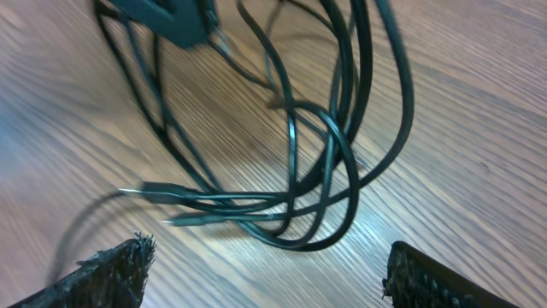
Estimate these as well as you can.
[request] Depth-wise, which is further back, pixel column 432, row 284 or pixel column 462, row 216?
[reply] pixel column 462, row 216
[request] Depth-wise, which is further back, pixel column 484, row 281 or pixel column 230, row 91?
[reply] pixel column 230, row 91
[request] How far does the camera sit from pixel column 443, row 56? Measure in cm. Number only.
[reply] 28
[request] From the viewpoint of this shot, is pixel column 310, row 97 under 69 cm away?
[reply] yes
[request] What's the distance from my viewpoint to pixel column 168, row 177? Measure in cm. Number only.
[reply] 27
[request] What distance separates pixel column 443, row 56 from pixel column 462, row 216? Measure in cm. Number only.
[reply] 16
